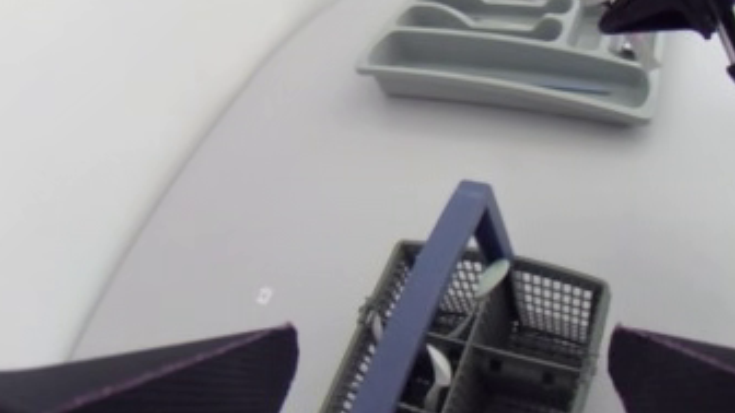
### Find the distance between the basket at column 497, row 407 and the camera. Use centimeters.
Approximately 33.6 cm.

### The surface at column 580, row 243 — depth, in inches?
16.7 in from the camera.

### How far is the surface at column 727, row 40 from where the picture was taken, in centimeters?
The depth is 24.0 cm.

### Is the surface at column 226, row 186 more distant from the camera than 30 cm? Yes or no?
Yes.

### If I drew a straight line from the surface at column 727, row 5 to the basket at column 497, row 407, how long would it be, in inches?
12.9 in or so.

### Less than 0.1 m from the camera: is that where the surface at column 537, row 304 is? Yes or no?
No.

